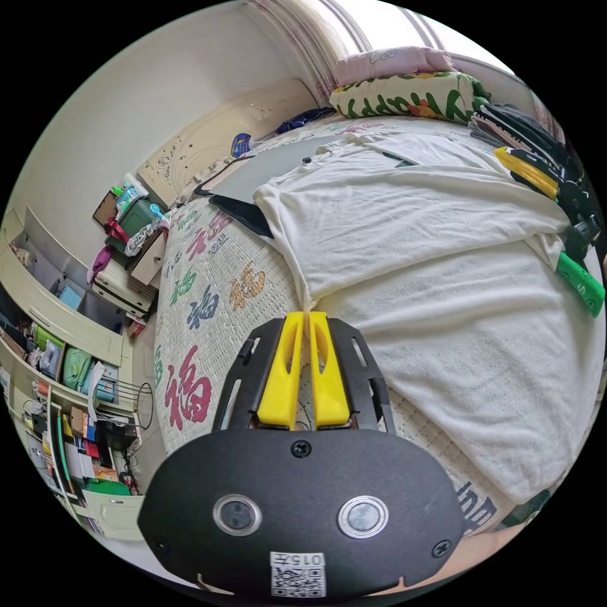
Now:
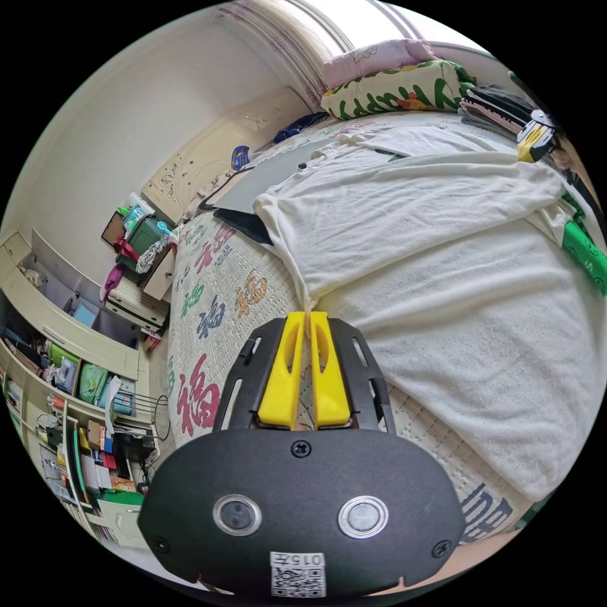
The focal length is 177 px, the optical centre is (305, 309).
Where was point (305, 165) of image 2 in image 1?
[309, 159]
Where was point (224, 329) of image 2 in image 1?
[218, 321]
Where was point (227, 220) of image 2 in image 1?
[223, 207]
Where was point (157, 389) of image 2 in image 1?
[140, 377]
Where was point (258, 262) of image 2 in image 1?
[257, 254]
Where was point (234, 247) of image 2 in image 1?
[231, 237]
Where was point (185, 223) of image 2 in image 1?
[178, 207]
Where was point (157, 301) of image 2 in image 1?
[143, 286]
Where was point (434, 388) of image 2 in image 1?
[428, 392]
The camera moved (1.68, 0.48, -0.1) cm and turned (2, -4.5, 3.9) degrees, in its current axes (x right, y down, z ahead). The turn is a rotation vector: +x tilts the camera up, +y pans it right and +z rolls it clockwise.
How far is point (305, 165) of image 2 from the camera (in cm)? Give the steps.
Same point in image 1: (309, 159)
Lens distortion: too large to triangulate
Estimated depth: about 42.0 cm
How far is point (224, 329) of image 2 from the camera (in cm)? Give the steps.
Same point in image 1: (218, 321)
Lens distortion: too large to triangulate
Estimated depth: about 29.1 cm
